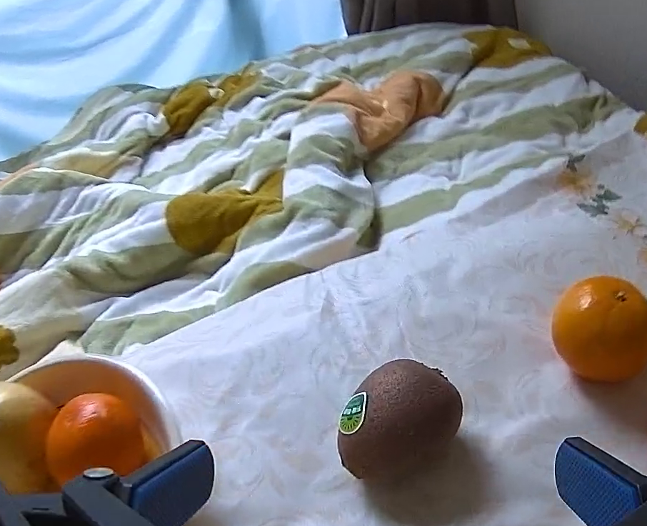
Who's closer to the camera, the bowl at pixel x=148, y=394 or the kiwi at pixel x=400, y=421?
the kiwi
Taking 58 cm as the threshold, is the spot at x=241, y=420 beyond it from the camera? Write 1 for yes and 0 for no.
0
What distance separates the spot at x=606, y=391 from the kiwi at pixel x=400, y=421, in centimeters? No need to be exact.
roughly 12 cm
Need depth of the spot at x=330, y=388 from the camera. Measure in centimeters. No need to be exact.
roughly 29 cm
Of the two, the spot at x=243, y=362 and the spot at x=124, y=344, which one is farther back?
the spot at x=124, y=344
